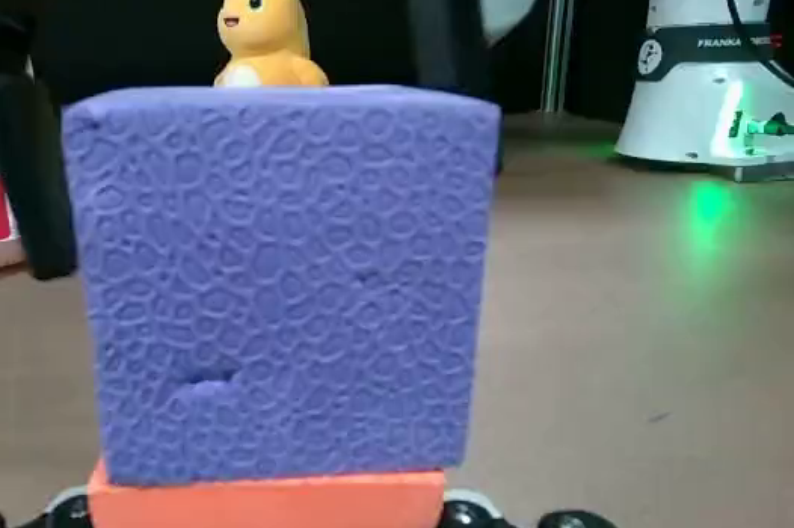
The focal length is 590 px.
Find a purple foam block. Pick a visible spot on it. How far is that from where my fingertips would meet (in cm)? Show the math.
Where the fingertips would meet: at (282, 451), depth ≈ 15.6 cm
Purple foam block: at (283, 239), depth ≈ 8.5 cm
Forward = object depth - fingertip depth = 8.5 - 15.6 = -7.1 cm
Right of the fingertips ≈ 0.4 cm
Down from the fingertips ≈ -5.4 cm
Distance = √(forward² + right² + down²) = √((-7.1)² + 0.4² + (-5.4)²) = 8.9 cm
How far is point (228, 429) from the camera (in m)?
0.09
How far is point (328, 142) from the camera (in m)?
0.08
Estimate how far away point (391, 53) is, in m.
1.25
